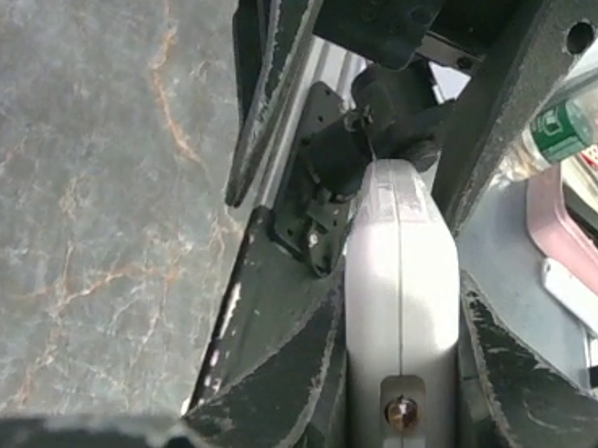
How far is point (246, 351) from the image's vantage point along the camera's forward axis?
50.0cm

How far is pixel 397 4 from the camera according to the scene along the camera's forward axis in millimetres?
221

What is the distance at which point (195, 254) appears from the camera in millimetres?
504

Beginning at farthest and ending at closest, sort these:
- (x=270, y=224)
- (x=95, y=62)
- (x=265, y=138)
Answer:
(x=270, y=224)
(x=95, y=62)
(x=265, y=138)

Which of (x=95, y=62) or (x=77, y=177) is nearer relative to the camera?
(x=77, y=177)

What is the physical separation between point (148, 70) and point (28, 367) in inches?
9.47

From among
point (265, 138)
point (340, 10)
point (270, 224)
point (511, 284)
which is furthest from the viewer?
point (511, 284)

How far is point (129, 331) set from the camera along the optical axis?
44.6 centimetres

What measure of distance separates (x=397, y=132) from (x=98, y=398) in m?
0.269

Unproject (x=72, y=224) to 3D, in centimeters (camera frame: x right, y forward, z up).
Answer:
(-13.3, 44.9, 0.0)

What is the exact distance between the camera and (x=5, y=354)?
39.4 cm

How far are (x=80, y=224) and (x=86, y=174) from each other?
37 millimetres

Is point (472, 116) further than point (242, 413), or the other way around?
point (472, 116)

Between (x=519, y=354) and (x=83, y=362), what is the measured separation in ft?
1.192

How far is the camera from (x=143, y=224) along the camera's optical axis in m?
0.485

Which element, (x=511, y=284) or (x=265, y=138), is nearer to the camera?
(x=265, y=138)

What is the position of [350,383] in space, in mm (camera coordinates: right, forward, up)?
(7, 99, -22)

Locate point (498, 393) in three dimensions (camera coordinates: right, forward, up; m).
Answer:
(0.023, 0.080, -0.020)

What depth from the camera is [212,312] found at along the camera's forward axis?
49.3cm

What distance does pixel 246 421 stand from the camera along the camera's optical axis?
0.076m

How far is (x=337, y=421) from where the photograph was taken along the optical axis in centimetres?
7.4

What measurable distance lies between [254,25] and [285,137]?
1.292 ft

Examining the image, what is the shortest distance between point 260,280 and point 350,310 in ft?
1.425
